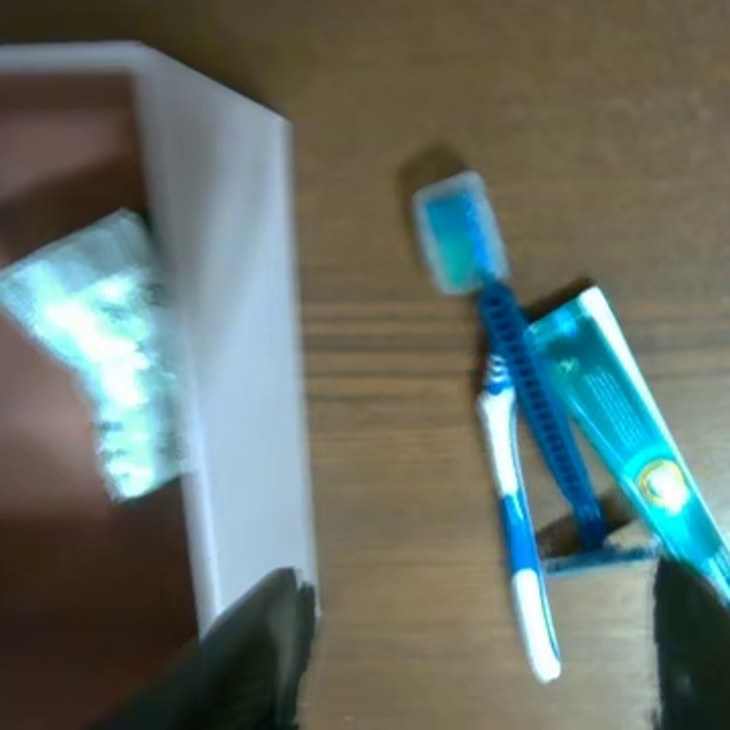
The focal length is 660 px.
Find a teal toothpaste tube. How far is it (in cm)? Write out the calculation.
Location: (576, 335)
Endpoints: (612, 475), (674, 444)
Span in pixels = √((674 - 612)² + (475 - 444)²) = 69 px
True span ≈ 2.4 cm
Distance from the camera = focal length × true span / span in pixels = 660 × 2.4 / 69 = 23.0 cm
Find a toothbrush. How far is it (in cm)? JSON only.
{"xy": [495, 398], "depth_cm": 23.7}
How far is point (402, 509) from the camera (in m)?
0.252
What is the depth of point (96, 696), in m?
0.229
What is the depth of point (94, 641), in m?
0.263
